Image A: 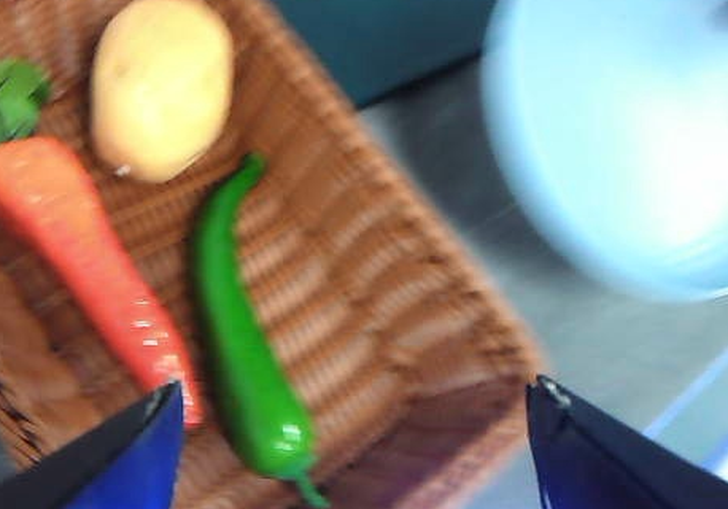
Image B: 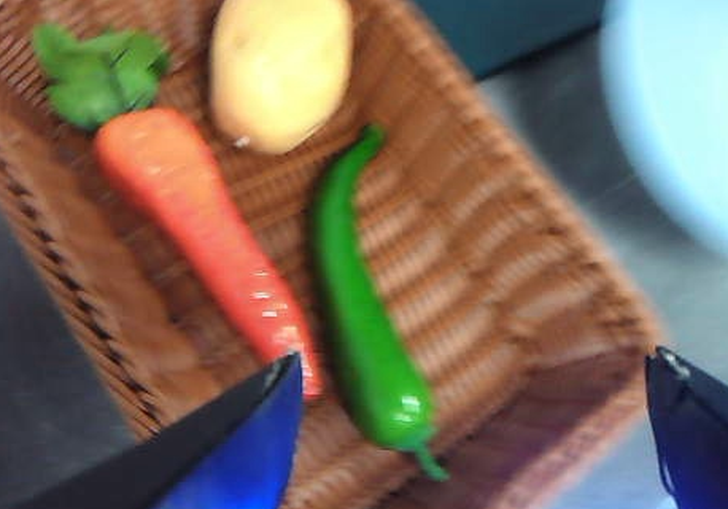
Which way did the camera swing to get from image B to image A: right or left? Right
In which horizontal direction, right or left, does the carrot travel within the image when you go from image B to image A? Left
